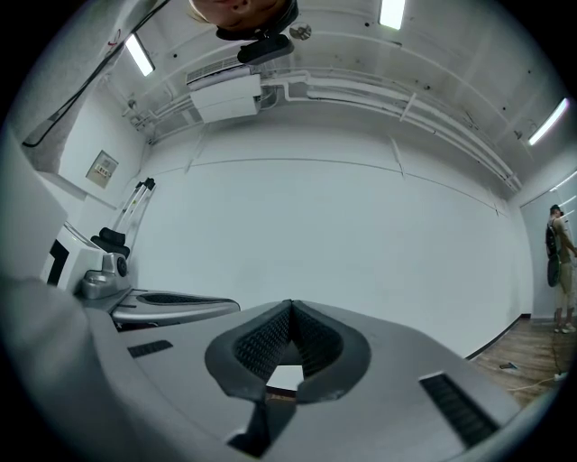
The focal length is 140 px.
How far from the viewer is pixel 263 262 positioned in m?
0.988

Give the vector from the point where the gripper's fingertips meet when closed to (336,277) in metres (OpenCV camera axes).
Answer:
(0.342, 0.284, 0.820)

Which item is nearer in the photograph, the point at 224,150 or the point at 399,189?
the point at 399,189

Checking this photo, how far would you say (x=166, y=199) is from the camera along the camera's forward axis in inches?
49.24

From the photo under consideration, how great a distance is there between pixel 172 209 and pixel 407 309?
2.397 metres

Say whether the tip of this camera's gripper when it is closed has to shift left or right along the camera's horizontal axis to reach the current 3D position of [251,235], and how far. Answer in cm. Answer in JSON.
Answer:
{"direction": "left", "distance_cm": 29.5}

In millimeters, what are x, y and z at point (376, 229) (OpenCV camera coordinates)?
(703, -9, 1005)

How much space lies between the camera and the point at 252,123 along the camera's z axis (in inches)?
58.83

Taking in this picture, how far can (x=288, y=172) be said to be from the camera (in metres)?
1.206

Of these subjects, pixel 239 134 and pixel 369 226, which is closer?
pixel 369 226

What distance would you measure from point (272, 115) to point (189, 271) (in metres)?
2.096

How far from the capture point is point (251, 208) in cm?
112.1

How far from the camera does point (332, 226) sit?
103.5 cm

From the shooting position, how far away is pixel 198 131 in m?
1.554

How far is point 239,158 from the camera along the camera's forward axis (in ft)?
4.306

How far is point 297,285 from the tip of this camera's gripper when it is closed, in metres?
0.890

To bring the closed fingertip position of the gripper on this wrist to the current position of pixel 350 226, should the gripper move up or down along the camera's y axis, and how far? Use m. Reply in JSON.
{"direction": "up", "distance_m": 0.090}

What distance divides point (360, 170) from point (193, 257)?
172.8cm

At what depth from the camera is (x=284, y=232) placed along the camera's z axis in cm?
104.5

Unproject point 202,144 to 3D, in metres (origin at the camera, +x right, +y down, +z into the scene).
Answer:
(-1.174, -1.150, 1.459)

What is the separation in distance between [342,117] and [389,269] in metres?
1.880

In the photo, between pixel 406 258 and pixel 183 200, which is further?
pixel 183 200

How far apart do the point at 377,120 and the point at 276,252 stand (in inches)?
86.88

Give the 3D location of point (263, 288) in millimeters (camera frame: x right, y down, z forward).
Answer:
(-192, 417, 935)

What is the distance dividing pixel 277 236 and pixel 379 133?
180.3 centimetres
